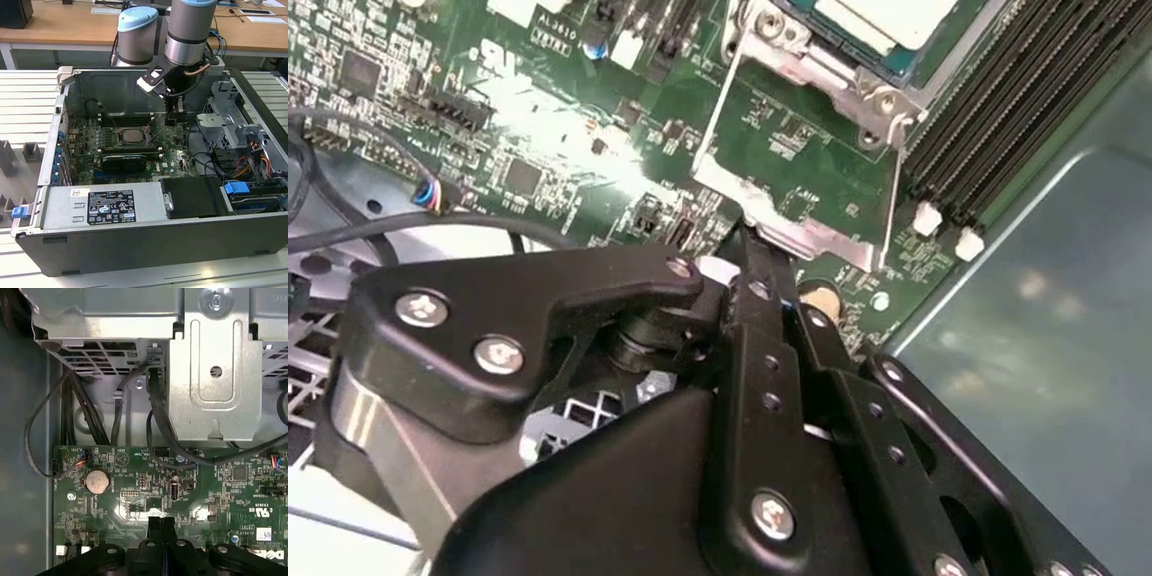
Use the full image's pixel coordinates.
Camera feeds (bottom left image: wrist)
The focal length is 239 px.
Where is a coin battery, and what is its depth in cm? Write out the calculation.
Location: (97, 481)
Edge pixels: (88, 490), (106, 473)
Size in the image = sqrt((106 - 88)^2 + (490 - 473)^2) = 25 px
Physical size ≈ 2.0 cm
Distance from the camera = focal length * physical size / size in the image = 239 * 2.0 / 25 = 19.1 cm
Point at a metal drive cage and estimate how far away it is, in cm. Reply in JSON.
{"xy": [215, 377], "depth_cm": 12.3}
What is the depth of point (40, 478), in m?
0.19
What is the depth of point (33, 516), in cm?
17.9
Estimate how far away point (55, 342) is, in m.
0.13
